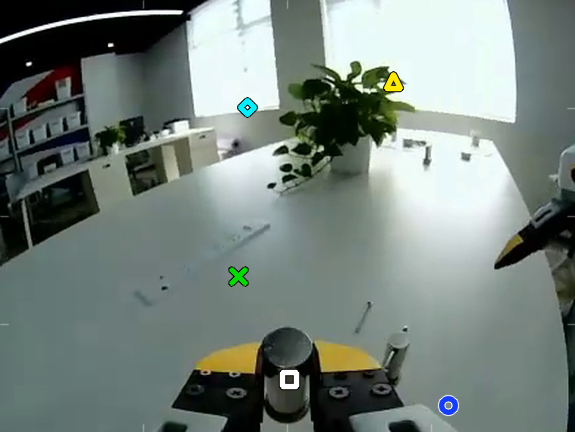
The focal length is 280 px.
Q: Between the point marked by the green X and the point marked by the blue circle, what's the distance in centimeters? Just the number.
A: 34.3
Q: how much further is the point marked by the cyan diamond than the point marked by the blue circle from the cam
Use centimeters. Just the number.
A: 318.6
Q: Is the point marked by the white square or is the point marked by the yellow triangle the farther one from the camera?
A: point marked by the yellow triangle
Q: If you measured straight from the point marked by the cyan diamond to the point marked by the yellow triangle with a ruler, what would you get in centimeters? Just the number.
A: 296.4
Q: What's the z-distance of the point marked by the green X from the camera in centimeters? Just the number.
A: 42.2
